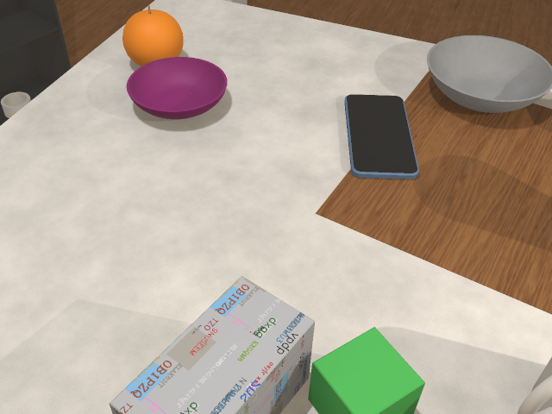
Looking at this photo, is the spot at <436, 361> or the bowl at <489, 72> farther from where the picture was taken?

the bowl at <489, 72>

What distance separates the spot at <461, 103> from the bowl at <489, 72>? Round it.

10cm

distance camera the phone at <379, 137>
Round it.

67cm

Looking at this photo, what's the depth of the spot at <202, 109>? Round it.

67cm

What depth would a depth sensor at the camera report for the spot at <414, 362>? Round it.

48cm

Tell me how far into the scene the spot at <392, 412> sits, measured from the camera. Round it.

41cm

Give me the depth of the spot at <507, 71>. Round it.

77cm

